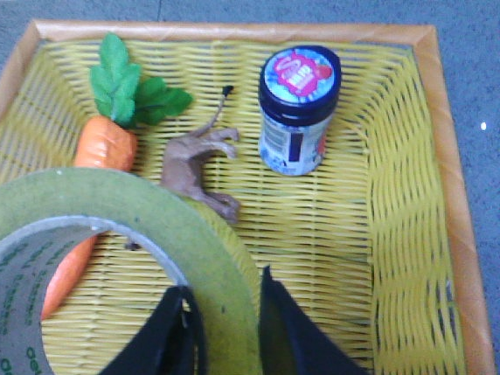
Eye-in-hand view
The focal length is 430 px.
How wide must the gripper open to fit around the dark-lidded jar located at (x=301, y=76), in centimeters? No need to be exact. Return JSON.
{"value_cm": 4}

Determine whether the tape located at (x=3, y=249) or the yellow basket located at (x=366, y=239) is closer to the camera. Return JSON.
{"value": "tape"}

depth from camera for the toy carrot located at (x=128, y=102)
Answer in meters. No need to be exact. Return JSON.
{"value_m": 0.30}

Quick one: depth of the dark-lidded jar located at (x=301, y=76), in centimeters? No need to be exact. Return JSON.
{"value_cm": 26}

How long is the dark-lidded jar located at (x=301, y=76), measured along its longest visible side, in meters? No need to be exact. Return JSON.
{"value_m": 0.09}

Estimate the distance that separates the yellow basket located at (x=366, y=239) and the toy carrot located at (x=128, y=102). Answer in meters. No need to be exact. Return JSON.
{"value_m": 0.19}

